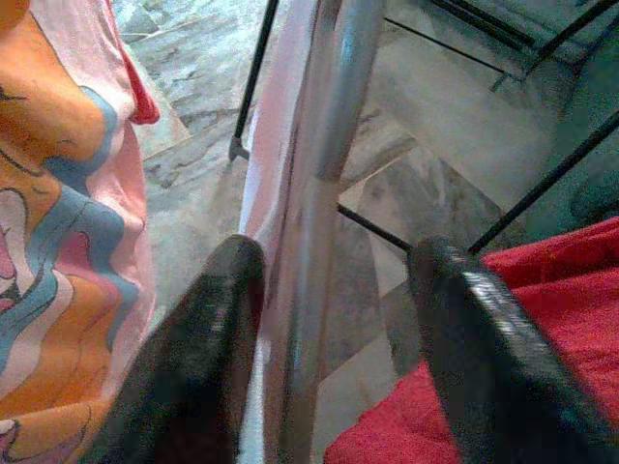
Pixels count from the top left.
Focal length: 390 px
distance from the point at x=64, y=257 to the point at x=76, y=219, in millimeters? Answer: 20 mm
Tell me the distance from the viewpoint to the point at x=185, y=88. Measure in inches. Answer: 36.8 in
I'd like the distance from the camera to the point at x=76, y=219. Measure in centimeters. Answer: 20.1 cm
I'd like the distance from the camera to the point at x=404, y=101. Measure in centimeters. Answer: 101.9 cm
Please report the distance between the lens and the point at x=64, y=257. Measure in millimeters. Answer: 194 mm
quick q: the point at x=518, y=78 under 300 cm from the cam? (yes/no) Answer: Yes
